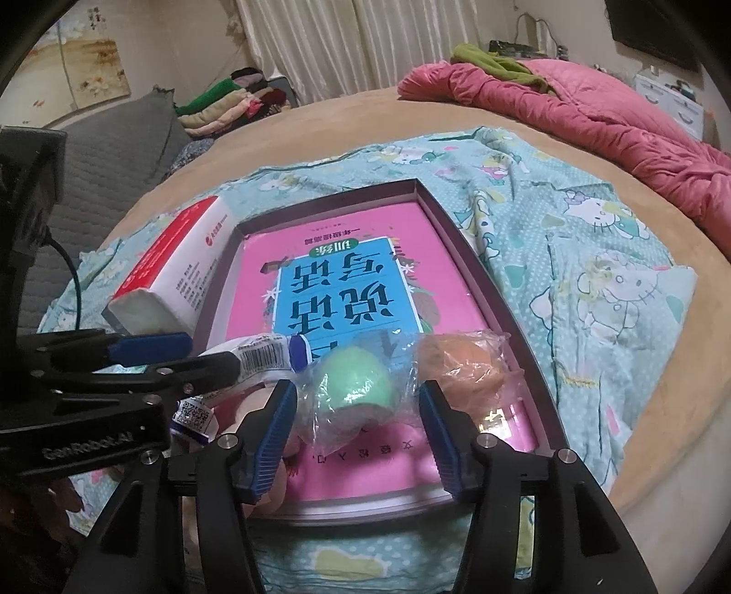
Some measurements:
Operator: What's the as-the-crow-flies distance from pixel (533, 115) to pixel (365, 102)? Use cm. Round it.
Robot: 77
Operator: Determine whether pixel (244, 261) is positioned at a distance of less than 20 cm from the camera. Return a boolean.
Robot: false
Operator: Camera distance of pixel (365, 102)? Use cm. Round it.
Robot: 97
